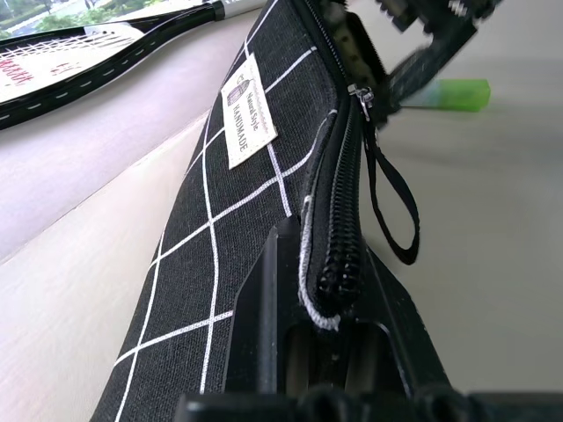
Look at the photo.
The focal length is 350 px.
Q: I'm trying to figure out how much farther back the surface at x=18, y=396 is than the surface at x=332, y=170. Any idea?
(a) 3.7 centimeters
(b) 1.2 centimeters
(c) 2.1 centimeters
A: a
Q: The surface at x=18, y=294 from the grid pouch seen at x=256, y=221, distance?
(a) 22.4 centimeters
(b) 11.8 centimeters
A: b
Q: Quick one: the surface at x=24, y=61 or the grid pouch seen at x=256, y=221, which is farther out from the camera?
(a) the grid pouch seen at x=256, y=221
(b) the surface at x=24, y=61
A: b
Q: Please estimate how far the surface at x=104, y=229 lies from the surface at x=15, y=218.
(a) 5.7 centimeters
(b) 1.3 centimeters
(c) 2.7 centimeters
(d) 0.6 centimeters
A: a
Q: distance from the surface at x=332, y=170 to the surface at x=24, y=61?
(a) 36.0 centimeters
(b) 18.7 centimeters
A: a
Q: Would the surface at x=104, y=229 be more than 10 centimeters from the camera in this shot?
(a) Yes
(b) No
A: a
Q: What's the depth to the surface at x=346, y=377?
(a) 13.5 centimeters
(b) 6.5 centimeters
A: b
